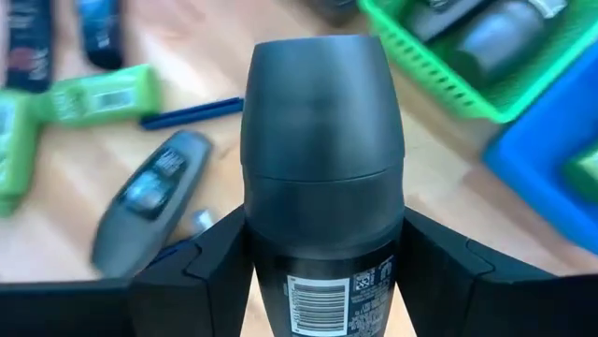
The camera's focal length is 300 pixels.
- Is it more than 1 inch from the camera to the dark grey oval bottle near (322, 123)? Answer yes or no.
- Yes
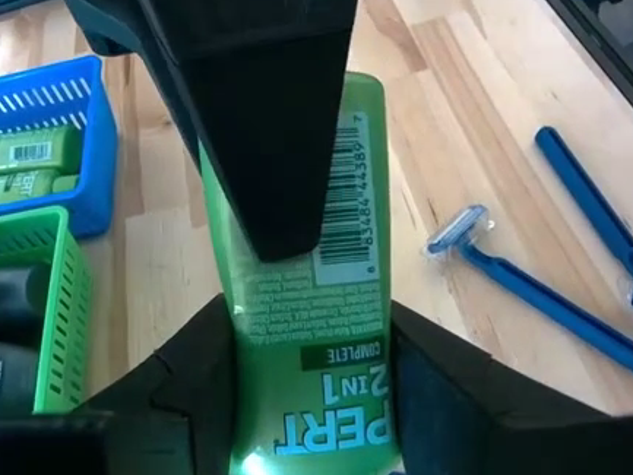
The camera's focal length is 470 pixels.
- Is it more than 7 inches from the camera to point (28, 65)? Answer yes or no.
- Yes
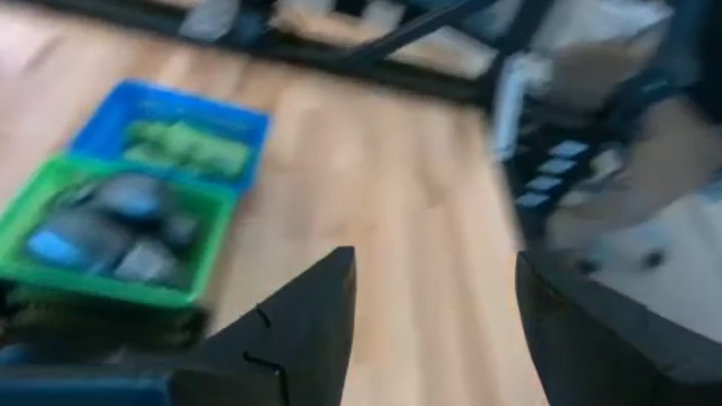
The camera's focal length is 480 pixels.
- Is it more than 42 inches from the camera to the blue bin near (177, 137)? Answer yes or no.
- No
